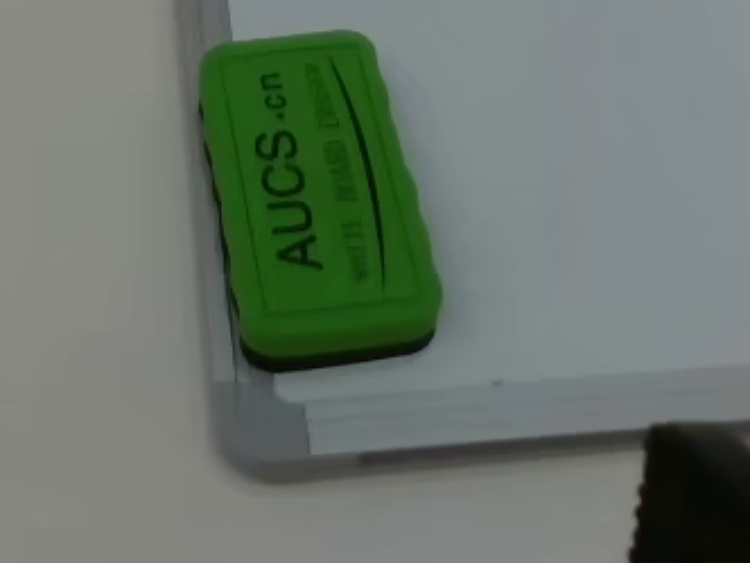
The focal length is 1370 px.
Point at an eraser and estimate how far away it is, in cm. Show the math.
Location: (328, 247)
Edge pixels: (219, 215), (411, 182)
Size in the image = √((411 - 219)² + (215 - 182)²) = 195 px
Real size ≈ 5.9 cm
Distance = focal length × real size / size in the image = 1370 × 5.9 / 195 = 41.5 cm
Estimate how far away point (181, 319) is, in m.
0.420
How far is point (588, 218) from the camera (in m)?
0.445
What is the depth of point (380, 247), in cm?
40.5
